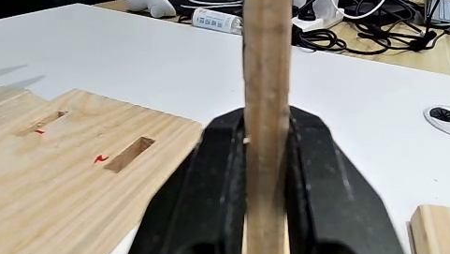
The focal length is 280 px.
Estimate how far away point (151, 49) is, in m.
0.430
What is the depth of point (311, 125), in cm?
8.3
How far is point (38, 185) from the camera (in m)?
0.168
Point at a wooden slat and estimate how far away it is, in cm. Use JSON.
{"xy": [268, 5], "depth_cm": 7.4}
